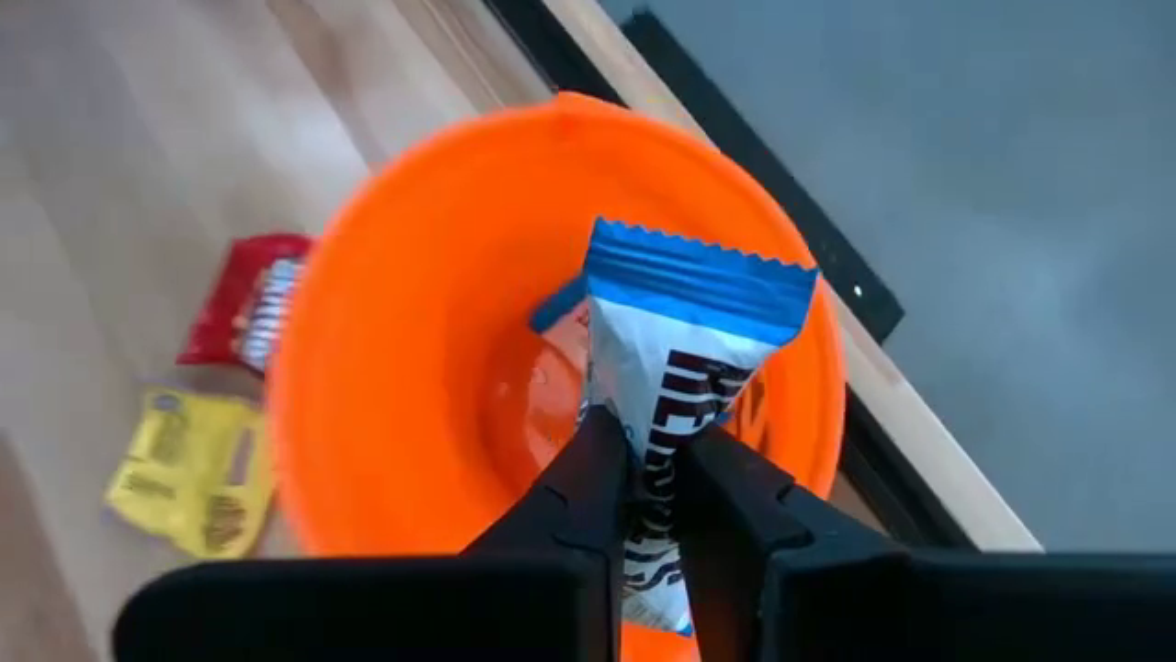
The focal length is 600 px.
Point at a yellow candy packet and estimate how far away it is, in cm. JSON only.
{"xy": [190, 490], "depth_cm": 26.7}
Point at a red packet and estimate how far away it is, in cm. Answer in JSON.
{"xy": [239, 322], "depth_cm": 27.3}
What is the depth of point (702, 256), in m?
0.082
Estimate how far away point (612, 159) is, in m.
0.170
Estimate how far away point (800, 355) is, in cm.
15.8
